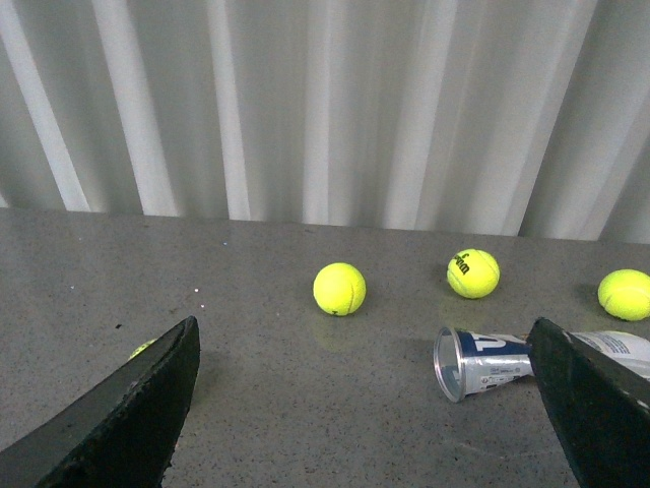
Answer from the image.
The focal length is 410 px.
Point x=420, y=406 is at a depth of 16.4 inches.
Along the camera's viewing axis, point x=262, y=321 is 20.2 inches out.
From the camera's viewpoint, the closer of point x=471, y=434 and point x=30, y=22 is point x=471, y=434.
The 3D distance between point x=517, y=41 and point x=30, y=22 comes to 27.4 inches.
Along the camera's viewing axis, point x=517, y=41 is 22.9 inches out.
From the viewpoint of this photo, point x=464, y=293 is 21.8 inches away.
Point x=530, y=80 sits 23.6 inches from the camera.
